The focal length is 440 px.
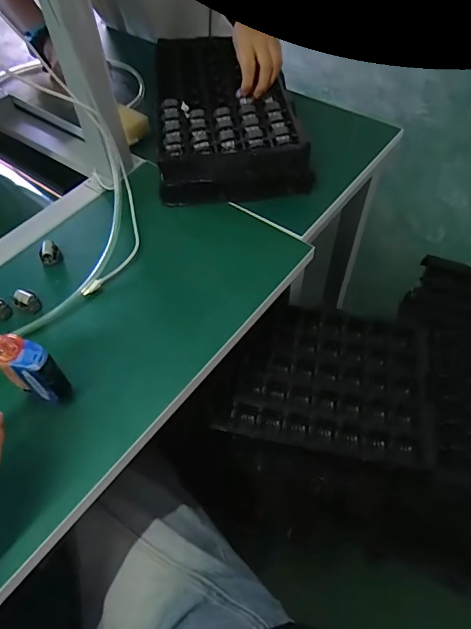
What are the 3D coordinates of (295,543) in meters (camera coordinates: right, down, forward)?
(0.100, 0.384, 0.735)

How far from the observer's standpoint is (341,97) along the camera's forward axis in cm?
208.7

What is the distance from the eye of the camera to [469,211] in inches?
60.18

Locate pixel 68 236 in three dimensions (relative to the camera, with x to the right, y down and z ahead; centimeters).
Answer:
(-21.7, -10.1, 56.7)

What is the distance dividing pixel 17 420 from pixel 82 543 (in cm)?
19.9

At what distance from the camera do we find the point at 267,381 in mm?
572

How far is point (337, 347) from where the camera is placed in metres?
0.605

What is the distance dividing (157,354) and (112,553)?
23.2cm

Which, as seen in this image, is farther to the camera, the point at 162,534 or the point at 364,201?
the point at 364,201

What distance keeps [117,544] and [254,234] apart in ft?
1.333

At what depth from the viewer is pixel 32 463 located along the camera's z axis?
40.4 cm

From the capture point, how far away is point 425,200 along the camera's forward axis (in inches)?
61.60

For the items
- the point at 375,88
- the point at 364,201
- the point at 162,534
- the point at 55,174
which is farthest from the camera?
the point at 375,88

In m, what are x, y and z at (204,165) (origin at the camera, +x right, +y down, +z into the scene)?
(-0.041, -0.198, 0.579)

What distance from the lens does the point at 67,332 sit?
483mm

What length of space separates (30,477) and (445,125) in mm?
2138

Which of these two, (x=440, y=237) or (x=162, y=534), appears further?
(x=440, y=237)

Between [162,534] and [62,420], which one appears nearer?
[62,420]

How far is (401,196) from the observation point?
159.7 centimetres

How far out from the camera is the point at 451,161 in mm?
1690

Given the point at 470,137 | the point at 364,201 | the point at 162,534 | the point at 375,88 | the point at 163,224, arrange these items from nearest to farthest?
1. the point at 162,534
2. the point at 163,224
3. the point at 364,201
4. the point at 470,137
5. the point at 375,88

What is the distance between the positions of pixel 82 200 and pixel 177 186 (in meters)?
0.136

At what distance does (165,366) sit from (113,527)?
201 mm
